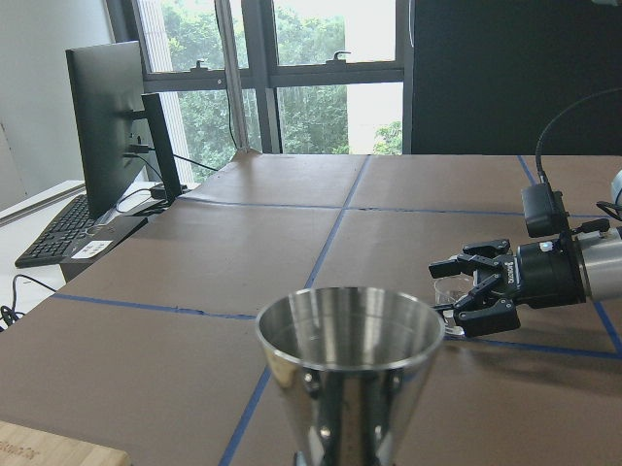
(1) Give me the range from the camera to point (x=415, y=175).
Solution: 113.1 cm
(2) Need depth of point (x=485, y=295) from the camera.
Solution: 52.3 cm
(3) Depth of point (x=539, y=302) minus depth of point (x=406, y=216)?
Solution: -41.4 cm
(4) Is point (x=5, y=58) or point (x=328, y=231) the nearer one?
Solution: point (x=328, y=231)
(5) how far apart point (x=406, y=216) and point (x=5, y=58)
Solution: 200.3 cm
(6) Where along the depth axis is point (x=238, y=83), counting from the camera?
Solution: 129.2 cm
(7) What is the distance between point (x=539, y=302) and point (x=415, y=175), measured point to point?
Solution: 67.5 cm
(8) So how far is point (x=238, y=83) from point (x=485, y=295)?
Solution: 100.6 cm
